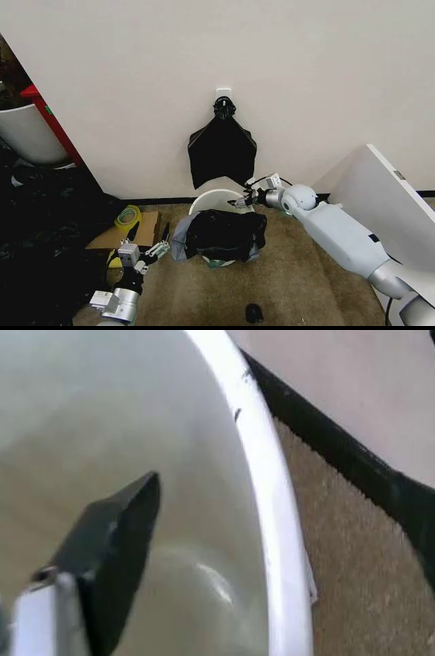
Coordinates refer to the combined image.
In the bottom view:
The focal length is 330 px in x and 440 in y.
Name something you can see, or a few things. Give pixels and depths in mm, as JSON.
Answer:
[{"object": "carpet", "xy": [365, 595], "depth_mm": 329}]

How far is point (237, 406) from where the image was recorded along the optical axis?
10.1cm

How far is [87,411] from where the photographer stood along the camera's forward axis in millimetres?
196

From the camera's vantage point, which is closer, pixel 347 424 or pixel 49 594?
pixel 49 594

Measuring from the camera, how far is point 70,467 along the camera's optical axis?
21.7cm

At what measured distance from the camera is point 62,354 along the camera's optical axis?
0.577ft

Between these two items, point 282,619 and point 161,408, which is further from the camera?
point 161,408

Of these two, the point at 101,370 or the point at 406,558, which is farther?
the point at 406,558

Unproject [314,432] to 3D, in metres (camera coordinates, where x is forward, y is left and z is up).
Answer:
(0.363, -0.108, 0.050)

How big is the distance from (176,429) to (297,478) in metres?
0.237

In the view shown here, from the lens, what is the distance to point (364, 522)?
1.140 feet

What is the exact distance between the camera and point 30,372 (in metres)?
0.184

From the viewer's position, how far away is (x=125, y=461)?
0.213m

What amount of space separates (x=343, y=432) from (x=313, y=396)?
40mm

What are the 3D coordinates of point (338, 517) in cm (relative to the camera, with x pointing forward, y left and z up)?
(35.9, -13.4, -2.0)

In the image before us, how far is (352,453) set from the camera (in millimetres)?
334

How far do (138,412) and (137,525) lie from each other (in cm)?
9.3

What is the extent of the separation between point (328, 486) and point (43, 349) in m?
0.295
